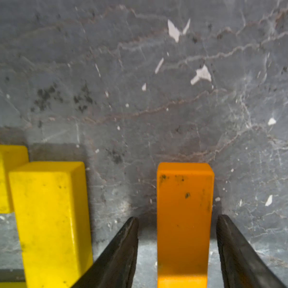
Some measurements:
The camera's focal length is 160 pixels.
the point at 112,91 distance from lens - 0.09 metres
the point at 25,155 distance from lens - 0.10 metres
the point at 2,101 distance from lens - 0.10 metres
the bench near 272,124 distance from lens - 0.08 metres
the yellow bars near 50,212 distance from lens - 0.09 metres
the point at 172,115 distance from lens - 0.09 metres
